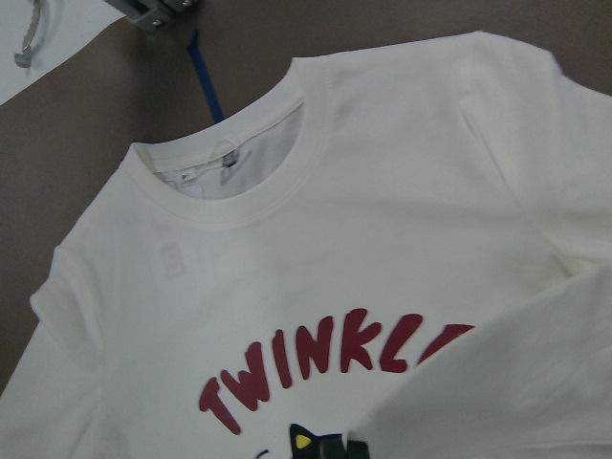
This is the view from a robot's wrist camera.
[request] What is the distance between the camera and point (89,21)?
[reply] 566 millimetres.
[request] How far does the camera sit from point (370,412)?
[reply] 185 millimetres.
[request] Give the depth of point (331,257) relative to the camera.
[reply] 349 millimetres.
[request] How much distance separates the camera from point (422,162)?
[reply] 328 millimetres.
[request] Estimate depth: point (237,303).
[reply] 374 millimetres.
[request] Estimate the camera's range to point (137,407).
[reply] 404 millimetres.
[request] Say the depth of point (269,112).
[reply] 368 millimetres.
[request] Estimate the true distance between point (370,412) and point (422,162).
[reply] 200 millimetres.
